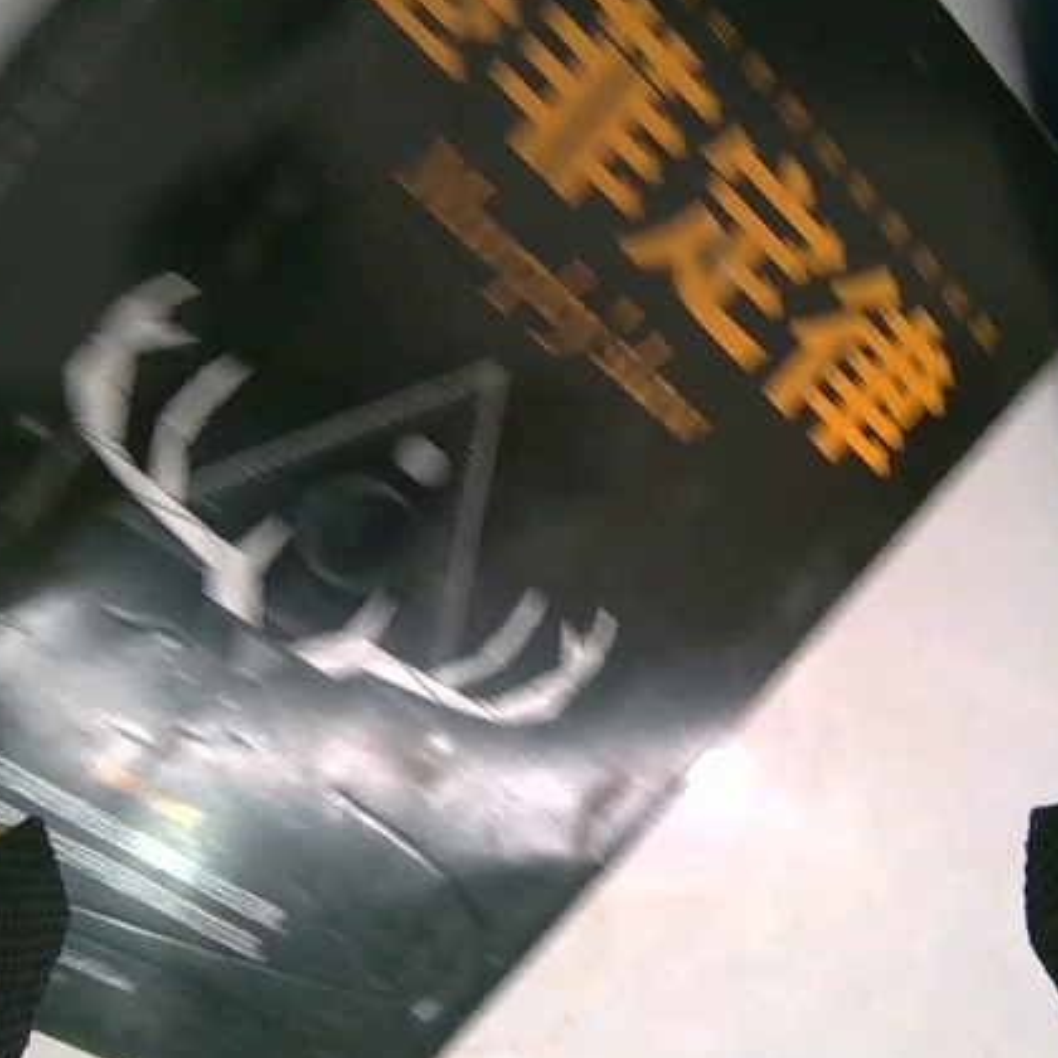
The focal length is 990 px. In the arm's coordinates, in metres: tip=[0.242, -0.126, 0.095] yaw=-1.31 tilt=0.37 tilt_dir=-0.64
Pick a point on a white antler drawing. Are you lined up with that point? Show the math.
White antler drawing: at (139, 328)
Spot straight below the gripper: (425, 636)
Offset right in the picture ≈ -0.037 m
Offset up in the picture ≈ 0.048 m
Picture right, in the arm's axes = (cos(yaw), sin(yaw)) = (cos(-1.31), sin(-1.31)) = (0.258, -0.966)
Picture up, in the arm's axes = (-sin(yaw), cos(yaw)) = (0.966, 0.258)
Move = offset right × picture right + offset up × picture up = -0.037 × (0.258, -0.966) + 0.048 × (0.966, 0.258) = (0.037, 0.048) m
Target = tip + move = (0.242, -0.126) + (0.037, 0.048) = (0.279, -0.078) m
Length of the move = √(0.037² + 0.048²) = 0.061 m
Lined up (within 0.02 m)? 0.061 ≥ 0.02, so no
